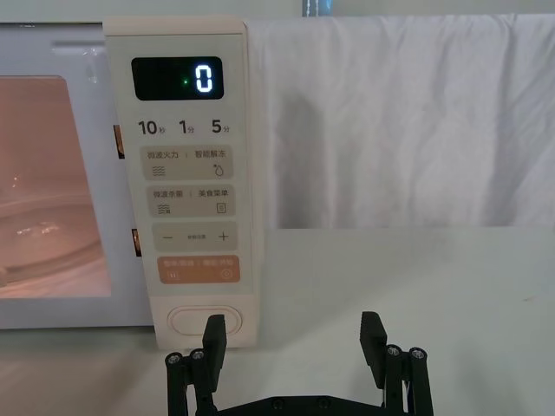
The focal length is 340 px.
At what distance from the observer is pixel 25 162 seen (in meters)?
0.490

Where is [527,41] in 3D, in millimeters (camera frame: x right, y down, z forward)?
(363, -245, 490)

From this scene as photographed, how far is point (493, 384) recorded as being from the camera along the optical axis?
0.261m

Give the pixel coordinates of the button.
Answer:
(201,320)

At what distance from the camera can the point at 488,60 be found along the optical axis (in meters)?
0.501

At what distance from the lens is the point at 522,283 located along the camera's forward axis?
38.3cm

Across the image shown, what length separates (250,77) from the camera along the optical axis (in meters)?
0.208

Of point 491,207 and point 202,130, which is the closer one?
point 202,130

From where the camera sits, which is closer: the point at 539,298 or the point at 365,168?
the point at 539,298

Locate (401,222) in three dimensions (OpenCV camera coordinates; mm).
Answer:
(221, 22, 608)

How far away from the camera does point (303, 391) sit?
255 mm

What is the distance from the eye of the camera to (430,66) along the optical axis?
0.509 metres

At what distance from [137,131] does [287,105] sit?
36.4 centimetres

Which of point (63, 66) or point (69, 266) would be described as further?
point (69, 266)

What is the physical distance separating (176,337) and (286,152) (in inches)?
14.51

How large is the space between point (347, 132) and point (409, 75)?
123 mm

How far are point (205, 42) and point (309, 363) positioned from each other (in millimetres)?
248

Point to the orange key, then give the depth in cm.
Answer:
(198,271), 24.9 cm

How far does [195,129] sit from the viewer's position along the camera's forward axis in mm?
212
